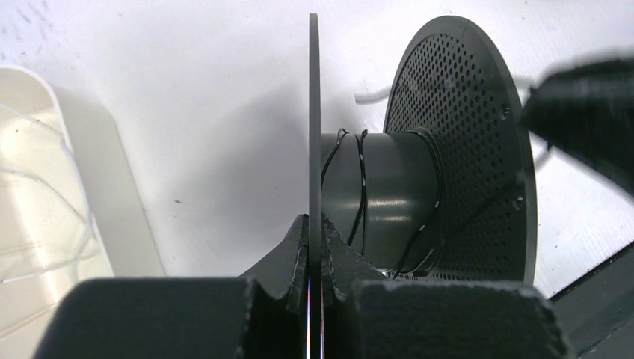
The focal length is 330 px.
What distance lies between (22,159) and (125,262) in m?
0.148

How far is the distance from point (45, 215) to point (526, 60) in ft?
1.565

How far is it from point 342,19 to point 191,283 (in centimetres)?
32.3

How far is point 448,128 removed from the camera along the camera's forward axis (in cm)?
15.9

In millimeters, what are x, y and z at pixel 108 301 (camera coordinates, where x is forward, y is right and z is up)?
(32, -21, -12)

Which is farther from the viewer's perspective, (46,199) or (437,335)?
(46,199)

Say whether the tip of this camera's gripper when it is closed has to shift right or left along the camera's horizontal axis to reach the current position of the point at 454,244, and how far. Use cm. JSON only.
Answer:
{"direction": "right", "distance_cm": 6.3}

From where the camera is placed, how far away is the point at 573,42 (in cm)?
33.5

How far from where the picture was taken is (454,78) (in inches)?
5.87

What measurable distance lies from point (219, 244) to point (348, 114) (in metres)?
0.170

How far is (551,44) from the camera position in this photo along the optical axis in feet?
1.090

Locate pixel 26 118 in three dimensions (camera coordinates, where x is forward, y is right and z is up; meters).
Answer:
(0.269, -0.248, 0.054)

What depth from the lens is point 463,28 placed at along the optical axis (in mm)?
139

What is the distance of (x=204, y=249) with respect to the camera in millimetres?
292

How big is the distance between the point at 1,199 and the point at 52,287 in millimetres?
83

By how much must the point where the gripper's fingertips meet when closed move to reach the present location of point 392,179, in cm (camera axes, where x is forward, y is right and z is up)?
(1.8, 3.8, 2.0)

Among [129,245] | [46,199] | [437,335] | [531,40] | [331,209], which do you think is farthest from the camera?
[531,40]

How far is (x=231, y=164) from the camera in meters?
0.296

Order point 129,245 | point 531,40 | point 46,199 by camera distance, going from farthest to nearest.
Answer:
1. point 531,40
2. point 46,199
3. point 129,245

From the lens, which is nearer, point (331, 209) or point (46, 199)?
point (331, 209)

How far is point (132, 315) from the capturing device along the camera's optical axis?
0.102ft

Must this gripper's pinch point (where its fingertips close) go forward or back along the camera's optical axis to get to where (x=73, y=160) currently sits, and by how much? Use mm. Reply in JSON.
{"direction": "forward", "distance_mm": 55}

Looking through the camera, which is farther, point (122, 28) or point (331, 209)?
point (122, 28)

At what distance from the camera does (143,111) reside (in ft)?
0.944

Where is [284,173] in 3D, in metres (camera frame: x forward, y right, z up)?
(0.301, -0.034, 0.009)

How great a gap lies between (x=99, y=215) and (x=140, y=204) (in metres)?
0.071

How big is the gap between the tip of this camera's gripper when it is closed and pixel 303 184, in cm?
15.5
